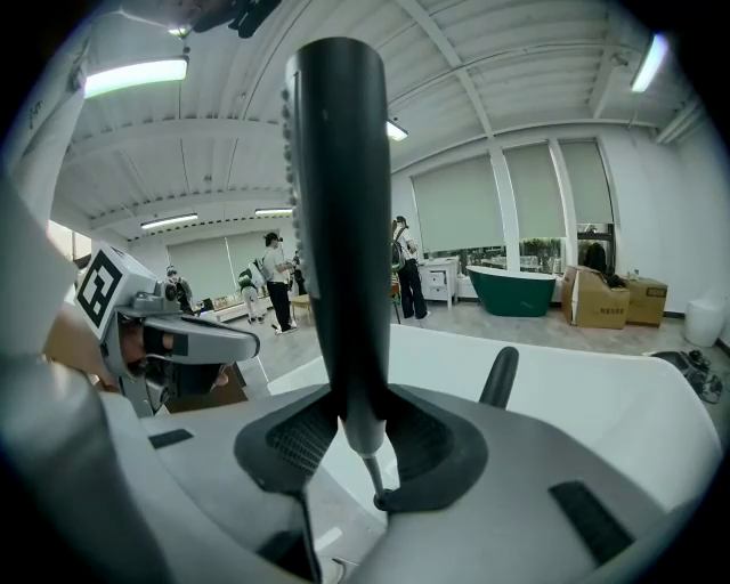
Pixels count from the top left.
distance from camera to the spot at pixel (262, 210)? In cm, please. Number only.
304
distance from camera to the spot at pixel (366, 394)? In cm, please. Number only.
8
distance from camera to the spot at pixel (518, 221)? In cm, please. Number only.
197
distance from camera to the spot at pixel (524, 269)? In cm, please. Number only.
214
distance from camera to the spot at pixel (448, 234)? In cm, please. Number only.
284
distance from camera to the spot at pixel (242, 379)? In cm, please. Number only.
135
